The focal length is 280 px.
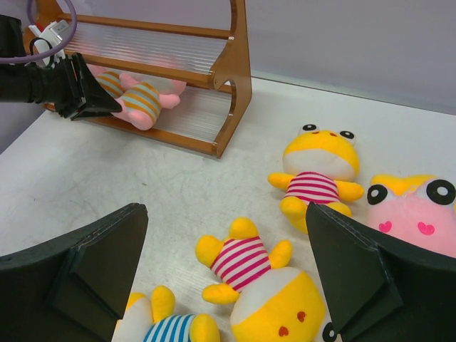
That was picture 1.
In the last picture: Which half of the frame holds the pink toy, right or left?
right
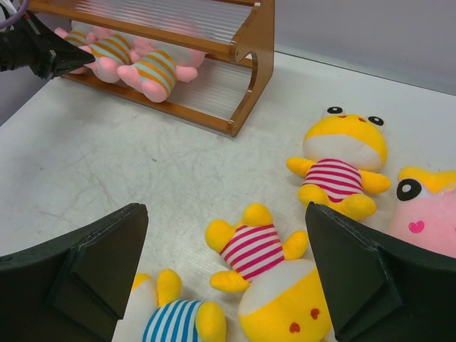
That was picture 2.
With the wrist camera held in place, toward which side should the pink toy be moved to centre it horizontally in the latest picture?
left
